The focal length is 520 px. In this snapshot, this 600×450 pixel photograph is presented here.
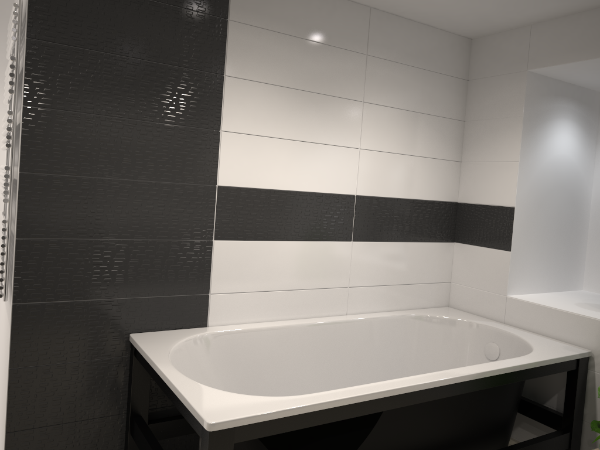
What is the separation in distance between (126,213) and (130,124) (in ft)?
1.36

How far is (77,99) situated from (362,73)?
1608mm

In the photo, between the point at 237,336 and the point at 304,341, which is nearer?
the point at 237,336

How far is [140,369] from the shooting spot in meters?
2.44

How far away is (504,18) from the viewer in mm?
3116

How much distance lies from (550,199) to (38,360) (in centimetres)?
309

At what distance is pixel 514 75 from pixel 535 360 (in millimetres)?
1747

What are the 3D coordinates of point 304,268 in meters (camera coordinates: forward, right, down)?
(2.97, 0.03, 0.35)

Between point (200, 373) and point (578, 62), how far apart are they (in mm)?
2643

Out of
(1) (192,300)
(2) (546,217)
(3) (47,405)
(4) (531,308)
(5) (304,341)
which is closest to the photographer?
(3) (47,405)

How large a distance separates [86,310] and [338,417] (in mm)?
1239

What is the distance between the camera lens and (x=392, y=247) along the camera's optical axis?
331 cm

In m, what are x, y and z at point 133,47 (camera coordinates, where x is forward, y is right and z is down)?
(2.39, -0.77, -0.74)

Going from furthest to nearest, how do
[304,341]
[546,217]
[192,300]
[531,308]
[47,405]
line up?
[546,217] > [531,308] > [304,341] > [192,300] > [47,405]

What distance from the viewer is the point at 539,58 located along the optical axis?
10.2ft

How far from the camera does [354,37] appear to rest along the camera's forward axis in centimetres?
304

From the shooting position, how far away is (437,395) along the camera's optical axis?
7.17 ft

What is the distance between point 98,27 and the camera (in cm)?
230

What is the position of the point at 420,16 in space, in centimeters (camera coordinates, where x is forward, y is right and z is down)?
(318, 74, -118)

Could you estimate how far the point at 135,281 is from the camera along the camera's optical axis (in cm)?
247

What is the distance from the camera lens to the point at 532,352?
8.71ft

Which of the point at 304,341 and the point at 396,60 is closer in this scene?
the point at 304,341

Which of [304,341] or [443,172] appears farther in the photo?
[443,172]
